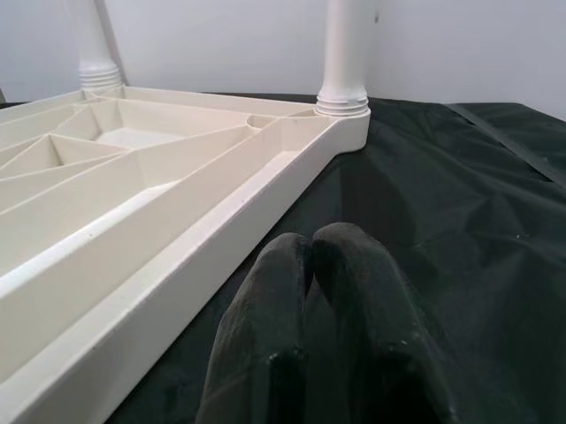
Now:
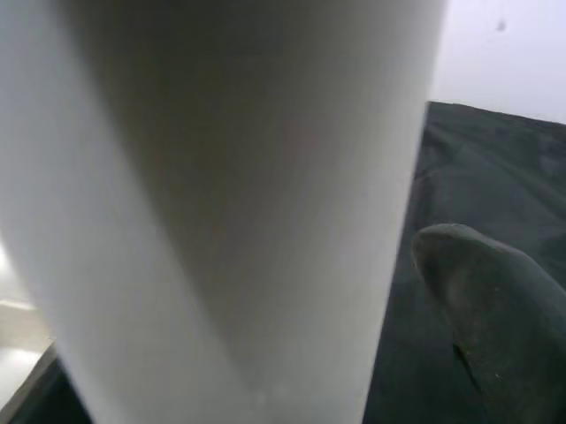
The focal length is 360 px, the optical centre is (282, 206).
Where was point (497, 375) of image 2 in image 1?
on the gripper
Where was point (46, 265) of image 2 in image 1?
out of view
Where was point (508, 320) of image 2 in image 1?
on the gripper
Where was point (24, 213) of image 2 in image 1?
out of view
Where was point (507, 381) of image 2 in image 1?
on the gripper
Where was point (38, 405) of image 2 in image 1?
on the gripper
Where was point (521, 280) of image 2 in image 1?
on the gripper
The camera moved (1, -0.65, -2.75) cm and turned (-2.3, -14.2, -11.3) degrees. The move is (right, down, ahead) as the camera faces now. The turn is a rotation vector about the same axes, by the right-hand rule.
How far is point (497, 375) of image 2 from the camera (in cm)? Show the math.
Same point in image 1: it moves with the camera, so can't triangulate
Estimated depth ≈ 6.9 cm
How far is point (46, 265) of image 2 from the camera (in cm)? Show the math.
Same point in image 1: out of view, so can't triangulate
Estimated depth ≈ 10.8 cm
